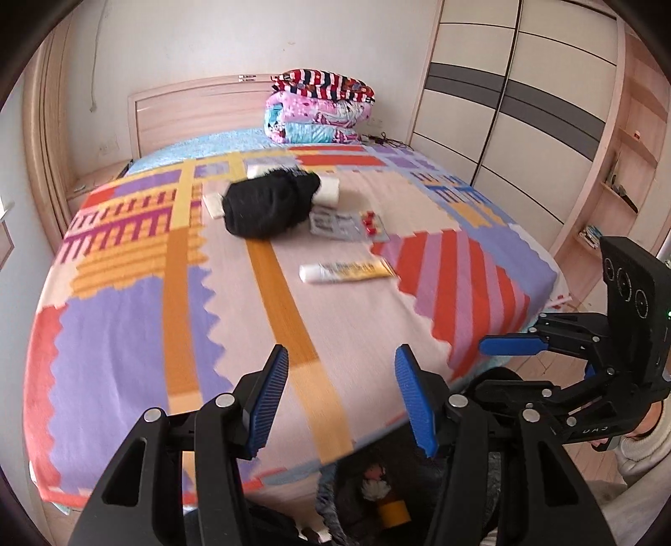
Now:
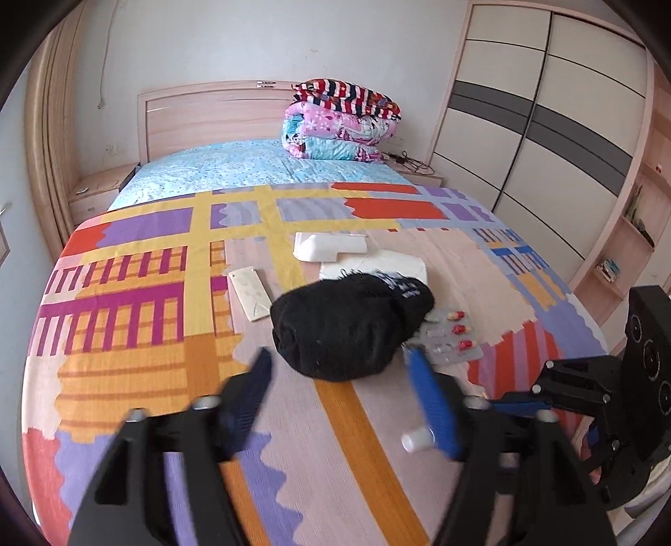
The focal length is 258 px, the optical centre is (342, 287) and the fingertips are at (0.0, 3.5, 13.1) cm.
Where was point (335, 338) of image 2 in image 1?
[251, 199]
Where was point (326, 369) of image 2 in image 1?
[247, 222]
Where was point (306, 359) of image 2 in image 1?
[236, 218]
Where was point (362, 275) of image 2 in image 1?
[276, 170]
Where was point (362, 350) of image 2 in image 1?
[266, 204]
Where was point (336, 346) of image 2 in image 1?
[251, 204]
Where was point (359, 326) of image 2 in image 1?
[264, 189]
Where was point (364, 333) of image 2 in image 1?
[266, 193]
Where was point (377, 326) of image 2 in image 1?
[274, 189]
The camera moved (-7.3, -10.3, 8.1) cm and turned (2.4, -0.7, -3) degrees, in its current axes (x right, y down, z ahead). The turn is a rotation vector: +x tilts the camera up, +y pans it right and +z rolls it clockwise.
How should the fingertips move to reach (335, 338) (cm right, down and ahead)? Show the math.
In image 1: (251, 199)
Lens distortion: too large to triangulate
Depth by eye ≈ 13.8 cm
Right of the camera = (x - centre x) × depth / focal length = (335 - 342) × 13.8 / 258 = -0.4 cm
Down from the camera = (y - centre y) × depth / focal length = (338 - 287) × 13.8 / 258 = 2.7 cm
Offset = (right, down, depth) - fingertips = (-0.4, 2.7, 13.8) - (0.0, 3.5, 13.1) = (-0.4, -0.8, 0.7) cm
Would the fingertips close on that exact spot? maybe
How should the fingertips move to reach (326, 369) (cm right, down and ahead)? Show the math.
In image 1: (247, 222)
Lens distortion: small
With the camera's turn undone = (247, 222) rotated by (-2.4, 0.7, 3) degrees = (255, 229)
Disparity in y = 229 - 369 = -140 px
Pixels from centre = 229 - 287 = -58 px
Depth = (focal length × move down - pixels from centre × move ahead) / disparity = (258 × (-10.3) - (-58) × 8.1) / (-140) = (-2657.4 - (-469.8)) / (-140) = -2187.6 / (-140) = 15.6 cm
Right of the camera = (x - centre x) × depth / focal length = (326 - 342) × 15.6 / 258 = -1.0 cm
Down from the camera = (y - centre y) × depth / focal length = (369 - 287) × 15.6 / 258 = 5.0 cm
Offset = (right, down, depth) - fingertips = (-1.0, 5.0, 15.6) - (0.0, 3.5, 13.1) = (-1.0, 1.5, 2.5) cm
Would the fingertips close on that exact spot? no
